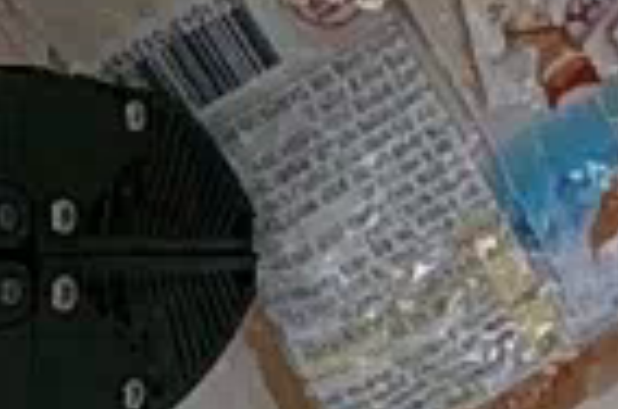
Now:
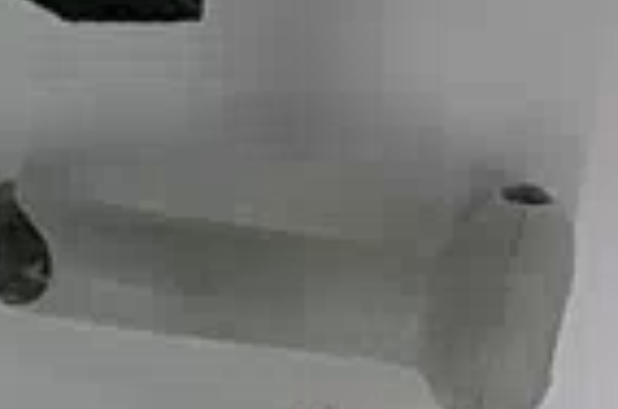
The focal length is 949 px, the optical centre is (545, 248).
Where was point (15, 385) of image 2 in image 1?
out of view
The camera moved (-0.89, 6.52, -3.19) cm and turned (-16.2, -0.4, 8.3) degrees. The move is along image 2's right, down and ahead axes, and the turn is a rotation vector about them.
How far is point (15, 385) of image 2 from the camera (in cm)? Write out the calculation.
Same point in image 1: out of view, so can't triangulate
Estimated depth ≈ 26.2 cm
